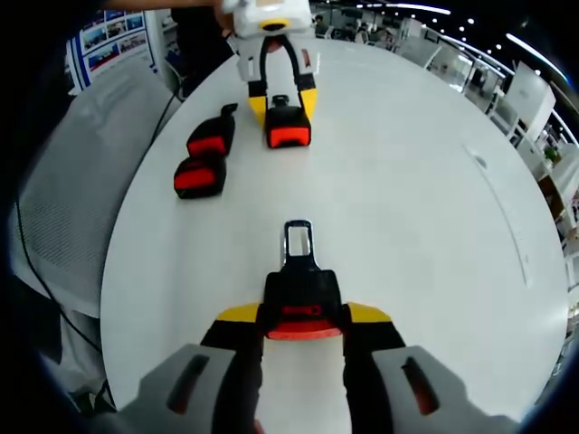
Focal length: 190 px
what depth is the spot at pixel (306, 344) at 11.5cm
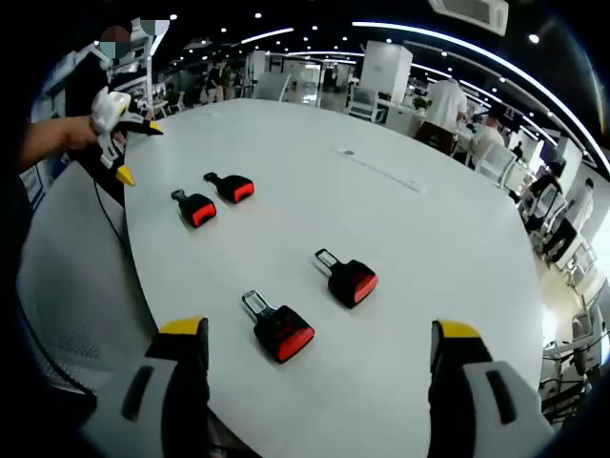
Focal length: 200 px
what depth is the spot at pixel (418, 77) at 320.6cm
